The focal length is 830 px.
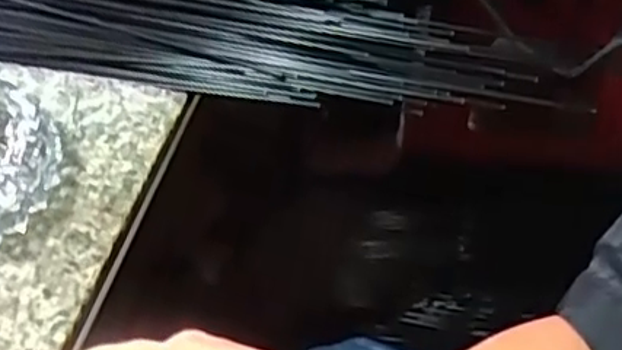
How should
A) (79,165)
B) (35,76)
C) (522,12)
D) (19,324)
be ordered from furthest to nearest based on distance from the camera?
(522,12) → (35,76) → (79,165) → (19,324)

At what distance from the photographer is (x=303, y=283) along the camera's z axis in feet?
4.034

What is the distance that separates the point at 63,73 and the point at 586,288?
0.326 meters

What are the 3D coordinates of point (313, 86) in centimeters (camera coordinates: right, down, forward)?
(0.2, -5.3, 49.2)

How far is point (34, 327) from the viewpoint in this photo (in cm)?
38.3

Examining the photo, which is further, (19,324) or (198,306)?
(198,306)

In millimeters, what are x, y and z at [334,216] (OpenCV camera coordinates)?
(34, 59, 1205)

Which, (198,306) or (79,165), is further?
(198,306)

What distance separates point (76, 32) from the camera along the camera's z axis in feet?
1.737

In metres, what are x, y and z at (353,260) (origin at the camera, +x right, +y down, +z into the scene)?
(0.064, 0.126, 1.244)

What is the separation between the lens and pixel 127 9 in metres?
0.545

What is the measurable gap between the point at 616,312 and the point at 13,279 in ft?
0.881

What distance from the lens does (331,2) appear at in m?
0.527

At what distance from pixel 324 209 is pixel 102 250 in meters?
0.809

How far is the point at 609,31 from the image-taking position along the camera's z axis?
131.5cm

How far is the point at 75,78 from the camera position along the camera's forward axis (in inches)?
19.67

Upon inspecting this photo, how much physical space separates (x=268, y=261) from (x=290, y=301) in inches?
2.67

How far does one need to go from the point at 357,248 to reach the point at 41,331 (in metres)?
0.878

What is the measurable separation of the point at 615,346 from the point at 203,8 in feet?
1.126

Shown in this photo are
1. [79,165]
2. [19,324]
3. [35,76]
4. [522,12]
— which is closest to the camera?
[19,324]

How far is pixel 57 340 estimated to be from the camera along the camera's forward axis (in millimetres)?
379

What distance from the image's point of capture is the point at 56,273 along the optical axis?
1.319 feet
